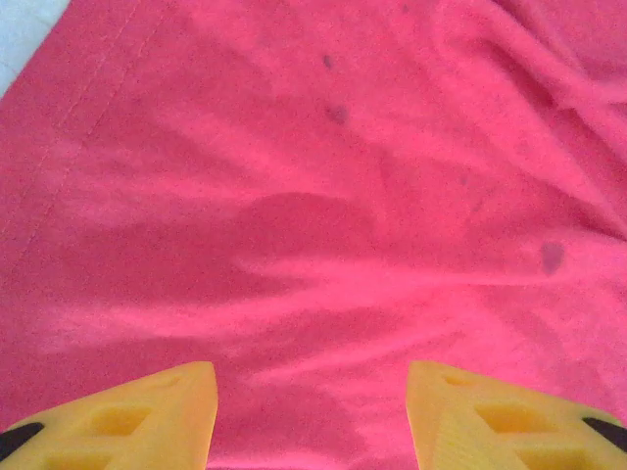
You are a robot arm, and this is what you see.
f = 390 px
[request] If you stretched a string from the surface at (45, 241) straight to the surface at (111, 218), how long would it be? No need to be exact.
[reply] 2cm.
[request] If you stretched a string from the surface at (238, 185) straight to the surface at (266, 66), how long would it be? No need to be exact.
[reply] 4cm.
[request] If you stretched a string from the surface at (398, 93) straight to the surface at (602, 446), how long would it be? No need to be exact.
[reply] 12cm.
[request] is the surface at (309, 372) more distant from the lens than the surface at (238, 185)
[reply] Yes.
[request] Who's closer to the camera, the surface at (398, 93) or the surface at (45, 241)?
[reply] The surface at (45, 241).
